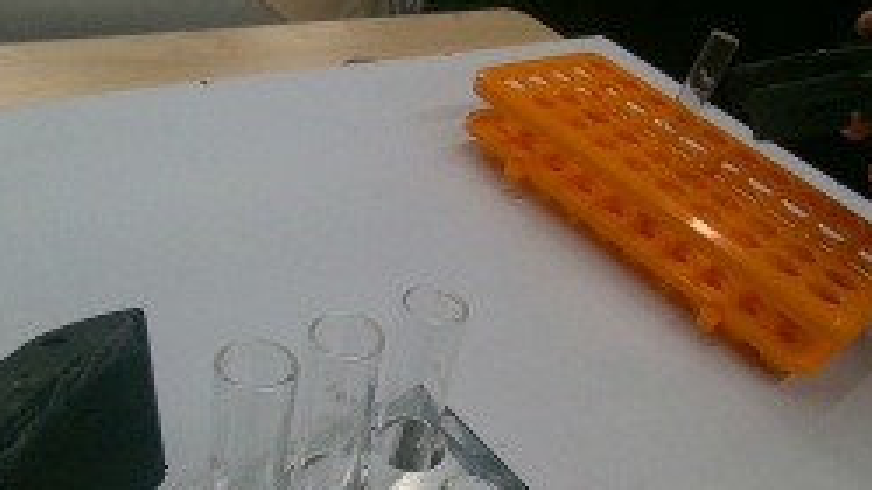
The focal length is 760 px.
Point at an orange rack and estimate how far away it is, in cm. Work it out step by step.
Location: (782, 271)
Endpoints: (478, 74), (862, 324)
Size in pixels = sqrt((862 - 478)**2 + (324 - 74)**2) = 458 px
Real size ~ 23.9 cm
Depth = focal length * real size / size in pixels = 760 * 23.9 / 458 = 39.7 cm
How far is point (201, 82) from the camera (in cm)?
43.8
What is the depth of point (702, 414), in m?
0.341
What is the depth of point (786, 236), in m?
0.384
